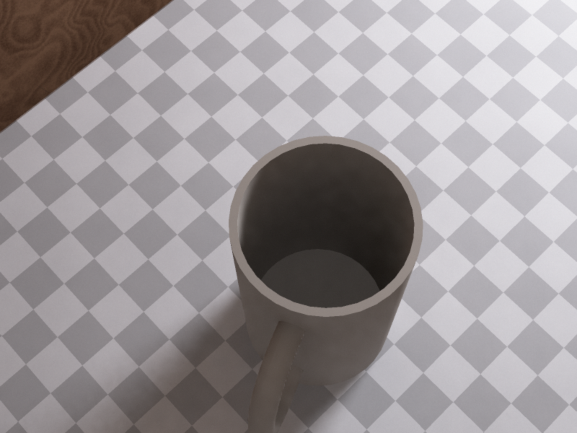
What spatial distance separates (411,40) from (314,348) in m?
0.201

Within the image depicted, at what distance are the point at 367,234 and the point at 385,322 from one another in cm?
5.3

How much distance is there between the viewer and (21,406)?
1.293ft

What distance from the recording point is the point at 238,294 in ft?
1.355

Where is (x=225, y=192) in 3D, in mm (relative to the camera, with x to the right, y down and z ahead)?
(-31, -12, 433)

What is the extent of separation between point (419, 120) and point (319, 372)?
5.79 inches

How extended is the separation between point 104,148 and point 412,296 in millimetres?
168

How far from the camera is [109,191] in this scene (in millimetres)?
433

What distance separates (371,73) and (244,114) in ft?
0.227

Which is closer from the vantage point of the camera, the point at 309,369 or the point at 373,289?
the point at 309,369

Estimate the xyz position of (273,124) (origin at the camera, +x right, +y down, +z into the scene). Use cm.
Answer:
(-0.7, -4.6, 44.6)

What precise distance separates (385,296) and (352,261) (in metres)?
0.121

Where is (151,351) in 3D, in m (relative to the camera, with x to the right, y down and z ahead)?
(-0.062, 0.061, 0.403)

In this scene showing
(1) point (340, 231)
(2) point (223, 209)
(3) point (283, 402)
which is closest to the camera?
(3) point (283, 402)

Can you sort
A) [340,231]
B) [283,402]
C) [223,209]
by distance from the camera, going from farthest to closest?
[223,209], [340,231], [283,402]

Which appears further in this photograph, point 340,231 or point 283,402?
point 340,231

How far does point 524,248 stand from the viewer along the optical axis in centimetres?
42.1

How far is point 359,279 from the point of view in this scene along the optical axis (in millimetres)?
411

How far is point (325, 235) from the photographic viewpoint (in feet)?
1.311

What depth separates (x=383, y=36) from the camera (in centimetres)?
46.6

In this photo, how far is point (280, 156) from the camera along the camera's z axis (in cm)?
31.6

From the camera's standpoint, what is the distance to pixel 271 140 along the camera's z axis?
44.3 cm
